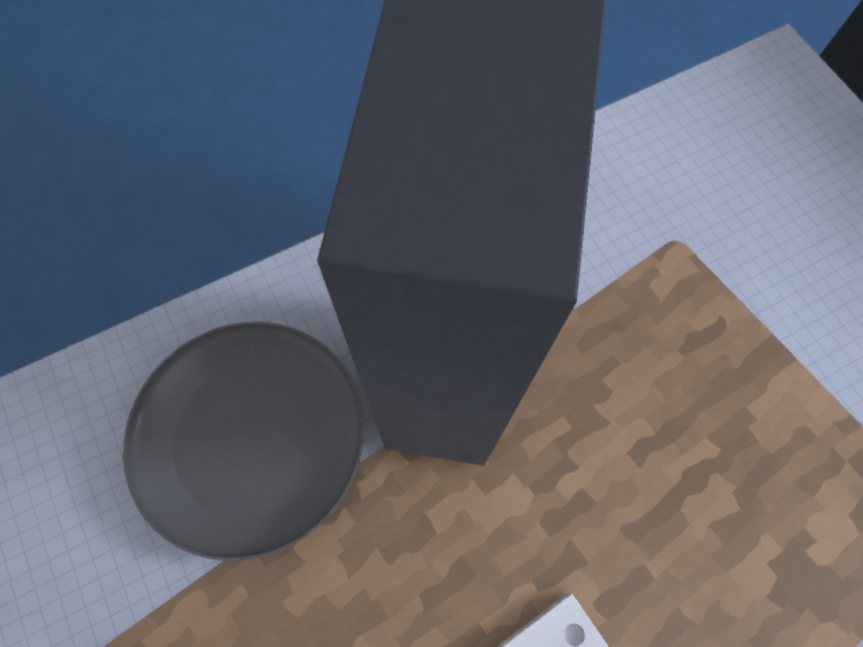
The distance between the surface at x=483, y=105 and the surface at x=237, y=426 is 280 mm.
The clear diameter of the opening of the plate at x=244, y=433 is 133 mm.
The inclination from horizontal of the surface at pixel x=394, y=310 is 90°.
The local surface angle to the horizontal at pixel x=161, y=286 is 0°.
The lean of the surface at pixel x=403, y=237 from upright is 90°.
